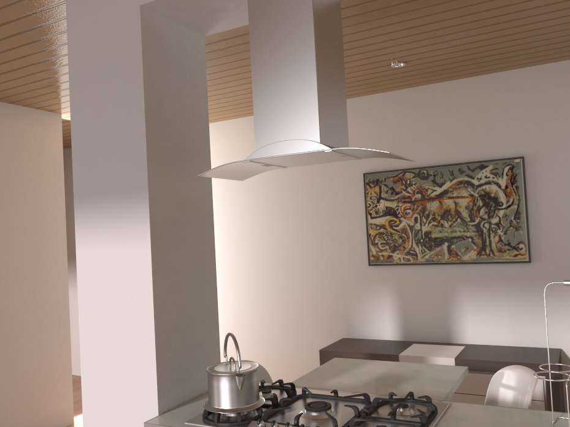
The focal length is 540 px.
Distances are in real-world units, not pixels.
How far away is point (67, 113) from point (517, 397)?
13.5 ft

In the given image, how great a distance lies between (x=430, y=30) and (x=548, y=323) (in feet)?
7.63

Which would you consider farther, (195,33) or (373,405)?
(195,33)

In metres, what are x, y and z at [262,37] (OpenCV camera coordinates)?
(-0.08, -0.60, 1.87)

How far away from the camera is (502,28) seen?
325 cm

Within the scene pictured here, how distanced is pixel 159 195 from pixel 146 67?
49 cm

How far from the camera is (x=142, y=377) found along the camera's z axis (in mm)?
2024

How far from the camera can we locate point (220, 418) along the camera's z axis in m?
1.89

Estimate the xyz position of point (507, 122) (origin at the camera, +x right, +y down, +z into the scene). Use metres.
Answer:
(1.70, -0.69, 4.16)

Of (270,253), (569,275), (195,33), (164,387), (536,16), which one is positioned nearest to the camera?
(164,387)

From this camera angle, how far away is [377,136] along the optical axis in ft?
15.3

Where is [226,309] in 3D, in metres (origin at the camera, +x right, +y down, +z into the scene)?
(-0.58, 0.96, 5.39)

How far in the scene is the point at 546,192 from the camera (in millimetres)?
4032

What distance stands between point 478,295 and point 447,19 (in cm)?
219

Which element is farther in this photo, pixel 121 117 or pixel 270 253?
pixel 270 253

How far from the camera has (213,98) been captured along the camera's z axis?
4.53m

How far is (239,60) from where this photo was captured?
359 centimetres

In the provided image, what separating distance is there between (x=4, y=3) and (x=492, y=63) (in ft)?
10.3

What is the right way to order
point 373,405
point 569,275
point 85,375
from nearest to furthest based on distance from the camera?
point 373,405, point 85,375, point 569,275

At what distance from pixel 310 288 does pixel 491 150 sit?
195 centimetres

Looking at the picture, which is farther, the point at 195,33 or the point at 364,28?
the point at 364,28

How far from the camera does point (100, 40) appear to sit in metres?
2.14

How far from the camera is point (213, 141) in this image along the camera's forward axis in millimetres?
5487
